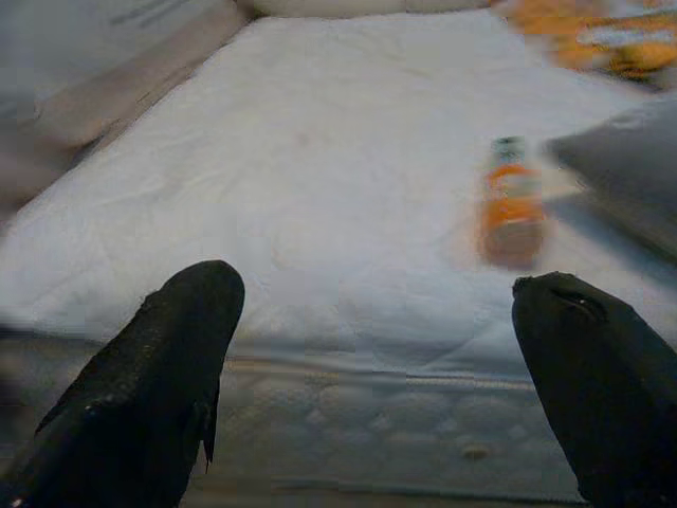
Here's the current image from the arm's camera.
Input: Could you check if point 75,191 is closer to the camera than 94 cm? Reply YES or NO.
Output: YES
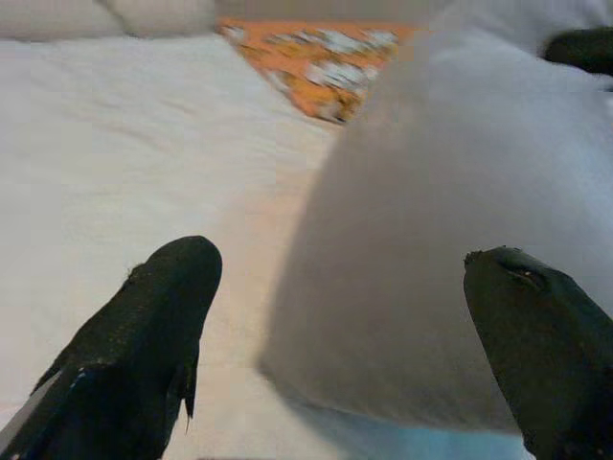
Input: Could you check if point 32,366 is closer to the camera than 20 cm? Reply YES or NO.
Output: NO
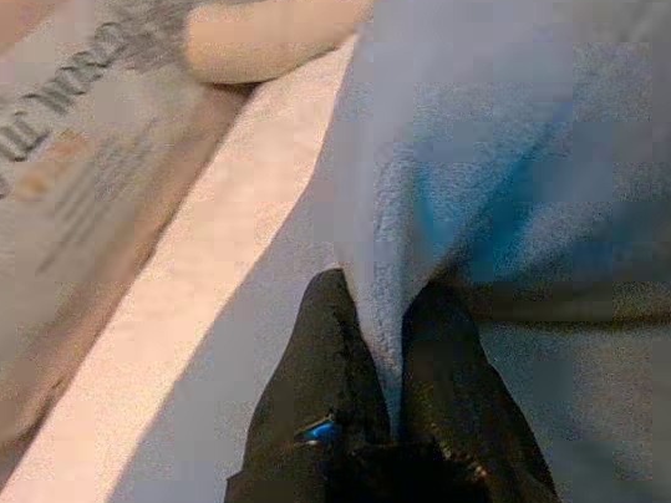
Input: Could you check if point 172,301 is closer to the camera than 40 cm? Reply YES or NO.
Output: NO
